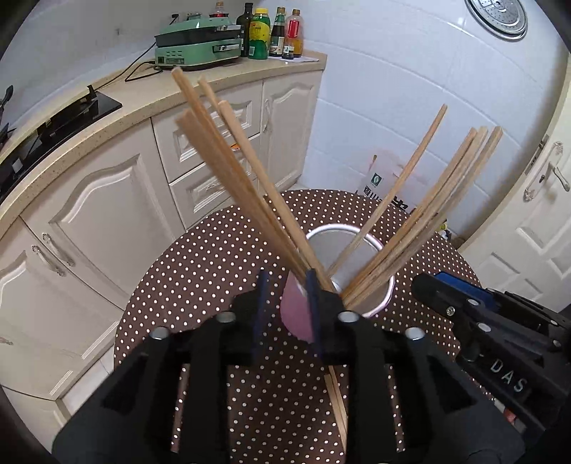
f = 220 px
Give the depth of the surface at [338, 67] relative to the camera. No need to be exact.
=> About 781 millimeters
Camera distance of the surface at [133, 95]? No need to be exact.
=> About 404 millimeters
Which has the larger depth value, the surface at [323, 257] or the surface at [325, 79]?
=> The surface at [325, 79]
Tell me the distance between the surface at [358, 45] and the surface at [325, 79]. No need to be exact.
=> About 240 millimeters
